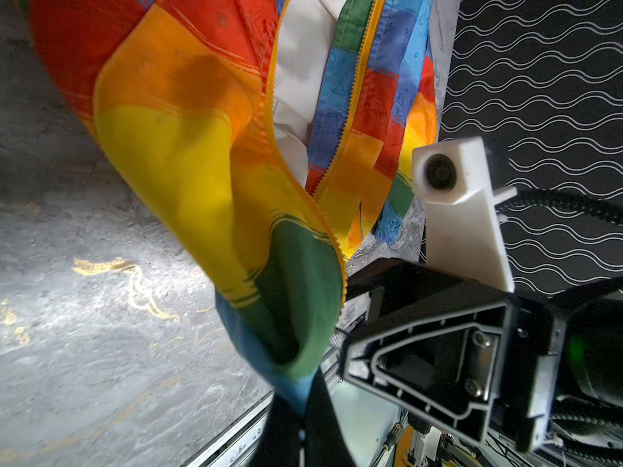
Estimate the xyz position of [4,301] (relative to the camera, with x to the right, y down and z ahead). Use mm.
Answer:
(-137, 28, 114)

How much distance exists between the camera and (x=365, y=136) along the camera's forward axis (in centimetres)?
24.2

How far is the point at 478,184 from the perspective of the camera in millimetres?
141

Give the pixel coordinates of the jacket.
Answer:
(179, 169)

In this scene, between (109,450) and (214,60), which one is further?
(109,450)

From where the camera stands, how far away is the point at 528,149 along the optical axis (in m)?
0.578

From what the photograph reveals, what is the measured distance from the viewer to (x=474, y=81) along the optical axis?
2.057ft

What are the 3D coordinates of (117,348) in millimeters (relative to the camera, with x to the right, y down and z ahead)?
(-117, 64, 157)

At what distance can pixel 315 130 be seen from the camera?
0.232m

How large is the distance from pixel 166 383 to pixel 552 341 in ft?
0.753

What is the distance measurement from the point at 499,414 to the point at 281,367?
0.123m

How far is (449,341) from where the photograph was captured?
0.132 metres

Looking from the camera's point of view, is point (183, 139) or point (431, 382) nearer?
point (183, 139)

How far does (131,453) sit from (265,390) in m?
0.131

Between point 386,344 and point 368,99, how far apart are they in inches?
7.78

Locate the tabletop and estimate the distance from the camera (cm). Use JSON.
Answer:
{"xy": [57, 343], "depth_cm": 13.3}

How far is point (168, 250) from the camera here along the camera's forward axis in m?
0.169

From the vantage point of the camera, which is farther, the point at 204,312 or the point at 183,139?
the point at 204,312

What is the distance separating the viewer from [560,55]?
53.2 centimetres
